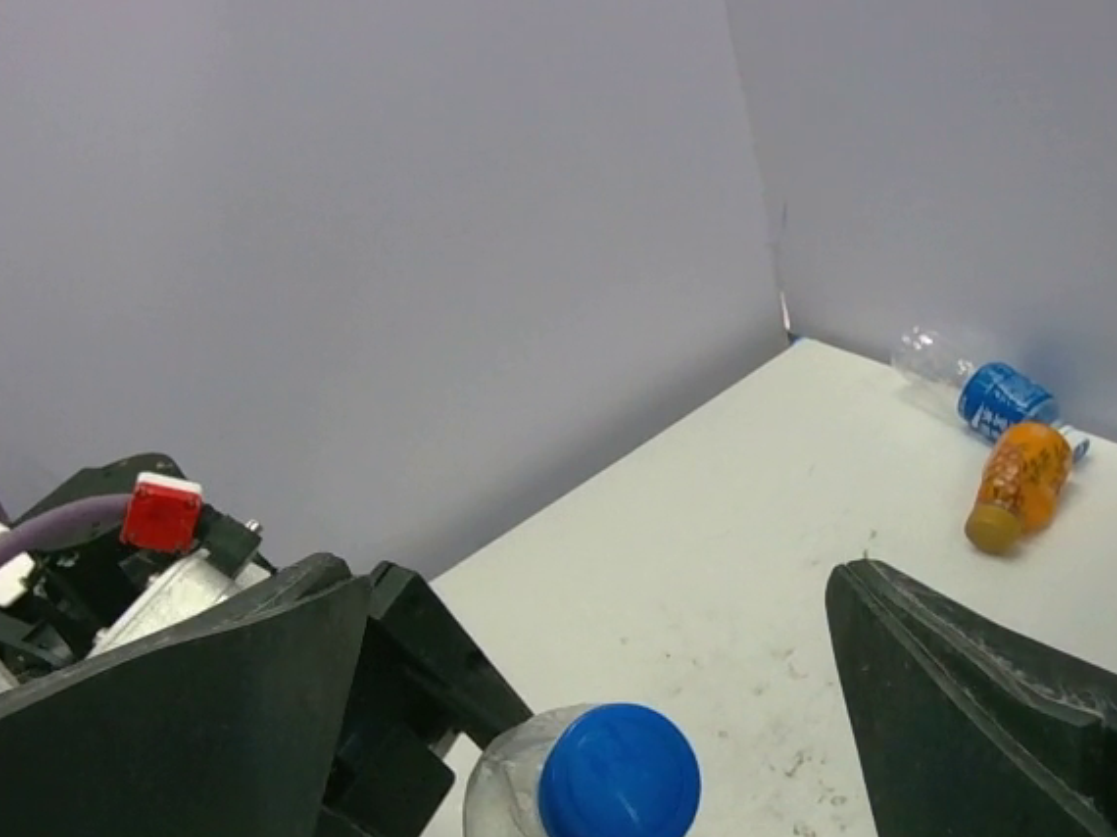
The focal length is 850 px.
Input: Is the orange bottle located at 1029,465 too wide for a parallel gripper with a 10 centimetres stroke?
Output: No.
Input: Which way, right or left, should the orange bottle located at 1029,465 be shifted to be centred horizontally in the image?
Output: Left.
